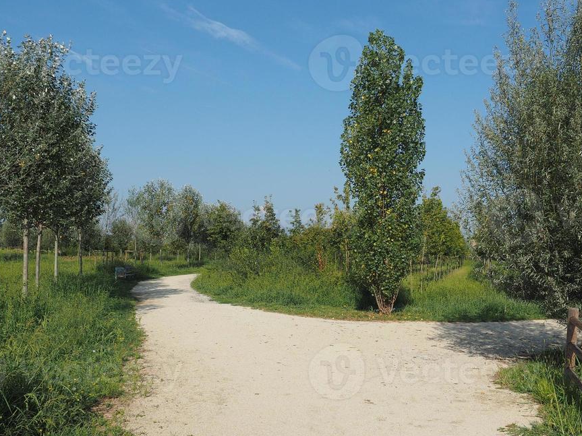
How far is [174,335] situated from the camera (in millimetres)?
11461

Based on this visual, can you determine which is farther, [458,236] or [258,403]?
[458,236]

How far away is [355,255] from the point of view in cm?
1471

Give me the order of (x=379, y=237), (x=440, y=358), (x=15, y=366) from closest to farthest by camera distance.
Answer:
(x=15, y=366) → (x=440, y=358) → (x=379, y=237)

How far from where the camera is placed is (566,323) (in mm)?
7706

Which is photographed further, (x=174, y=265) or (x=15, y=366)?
(x=174, y=265)

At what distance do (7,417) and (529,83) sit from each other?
25.9 feet

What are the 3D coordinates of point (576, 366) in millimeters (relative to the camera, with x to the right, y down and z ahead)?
(3928, 2042, 7160)

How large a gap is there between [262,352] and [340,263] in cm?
1029

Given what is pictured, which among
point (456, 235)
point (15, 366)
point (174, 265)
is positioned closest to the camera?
point (15, 366)

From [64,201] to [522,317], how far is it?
12094 mm

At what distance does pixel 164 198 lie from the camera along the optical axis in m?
42.1

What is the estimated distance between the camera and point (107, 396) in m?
7.05

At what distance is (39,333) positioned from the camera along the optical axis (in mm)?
8312

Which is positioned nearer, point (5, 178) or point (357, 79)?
point (5, 178)

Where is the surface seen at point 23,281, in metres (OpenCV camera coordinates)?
(-6.41, 1.54, 13.51)

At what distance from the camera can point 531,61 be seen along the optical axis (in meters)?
8.25

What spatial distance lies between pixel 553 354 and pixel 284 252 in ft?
45.3

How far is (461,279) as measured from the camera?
69.5ft

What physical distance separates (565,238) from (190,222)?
116 ft

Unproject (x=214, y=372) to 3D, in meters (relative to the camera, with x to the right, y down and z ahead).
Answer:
(-1.20, 2.44, 8.58)

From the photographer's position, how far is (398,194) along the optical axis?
1438cm

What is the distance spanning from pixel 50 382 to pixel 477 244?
20.7ft
